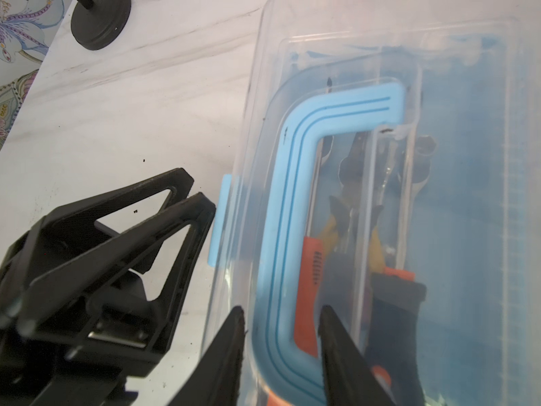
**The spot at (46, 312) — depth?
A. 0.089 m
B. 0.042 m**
A.

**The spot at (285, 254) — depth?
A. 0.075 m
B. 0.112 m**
B.

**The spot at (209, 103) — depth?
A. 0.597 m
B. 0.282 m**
B.

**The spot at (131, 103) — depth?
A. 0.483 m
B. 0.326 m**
B.

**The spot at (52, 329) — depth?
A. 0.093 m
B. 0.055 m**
A.

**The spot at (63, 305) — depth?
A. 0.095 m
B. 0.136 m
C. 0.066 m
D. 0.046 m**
A.

